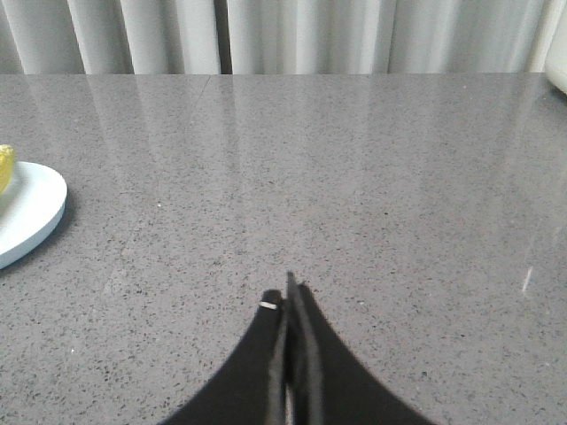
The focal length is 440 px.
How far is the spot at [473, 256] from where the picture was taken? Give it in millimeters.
365 mm
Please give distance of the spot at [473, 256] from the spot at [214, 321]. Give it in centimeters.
21.8 cm
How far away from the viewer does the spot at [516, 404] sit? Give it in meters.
0.258 m
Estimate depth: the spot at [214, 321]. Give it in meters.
0.311 m
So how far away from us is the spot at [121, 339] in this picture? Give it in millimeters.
300 mm
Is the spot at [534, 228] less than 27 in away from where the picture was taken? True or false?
true
